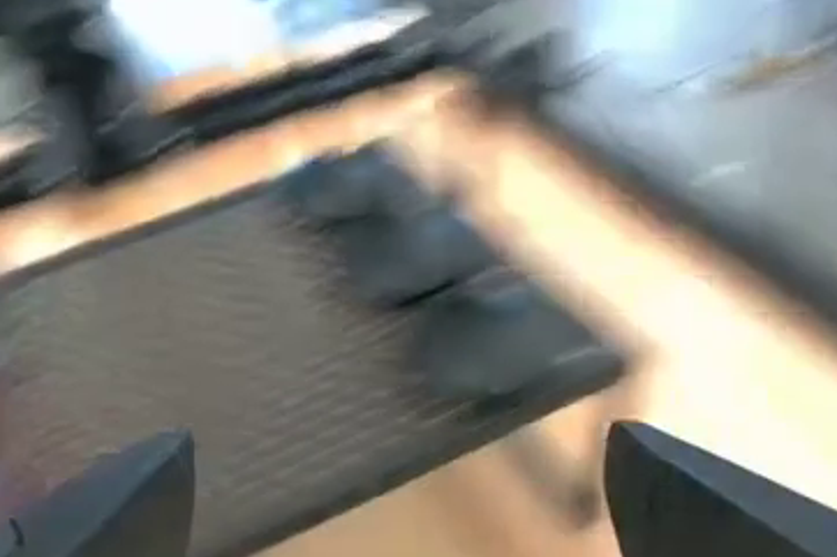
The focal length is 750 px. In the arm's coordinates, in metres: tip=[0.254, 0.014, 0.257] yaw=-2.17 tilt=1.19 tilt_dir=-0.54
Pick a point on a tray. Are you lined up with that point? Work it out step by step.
Tray: at (294, 345)
Spot straight below the gripper: below the image
Offset right in the image ≈ -0.051 m
Offset up in the image ≈ 0.172 m
Image right, in the arm's axes = (cos(yaw), sin(yaw)) = (cos(-2.17), sin(-2.17)) = (-0.564, -0.826)
Image up, in the arm's axes = (-sin(yaw), cos(yaw)) = (0.826, -0.564)
Move = offset right · image right + offset up · image up = -0.051 · (-0.564, -0.826) + 0.172 · (0.826, -0.564) = (0.171, -0.055) m
Target = tip + move = (0.254, 0.014) + (0.171, -0.055) = (0.425, -0.041) m
Length of the move = √(0.171² + (-0.055)²) = 0.180 m
Lined up (within 0.02 m)? 0.180 ≥ 0.02, so no
